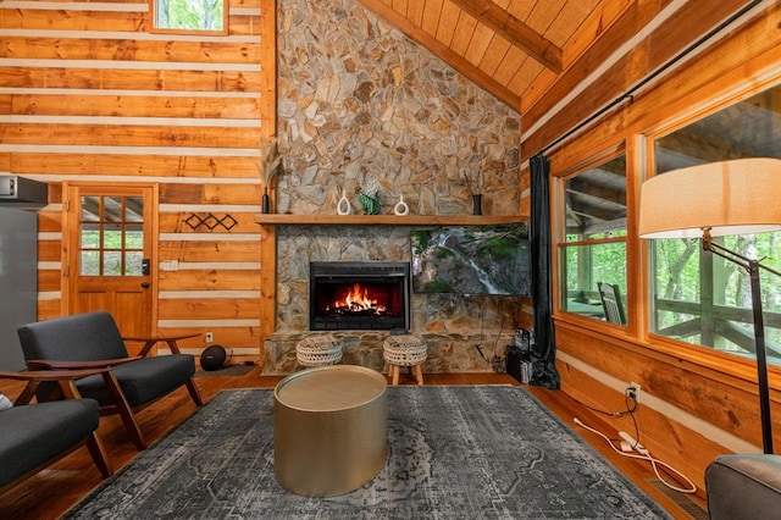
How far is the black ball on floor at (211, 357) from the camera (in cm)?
339.5
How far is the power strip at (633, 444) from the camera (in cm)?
197.1
